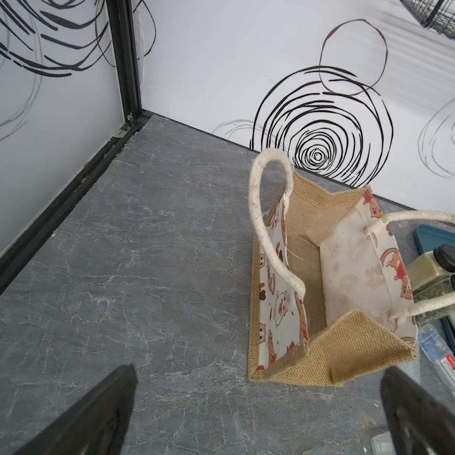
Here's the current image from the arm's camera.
Prompt: the depth at the canvas bag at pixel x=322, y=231? (Unit: cm)
Response: 41.7 centimeters

Prompt: how much left or right till im lined up with the canvas bag
(Unit: cm)
Response: right 10.5 centimeters

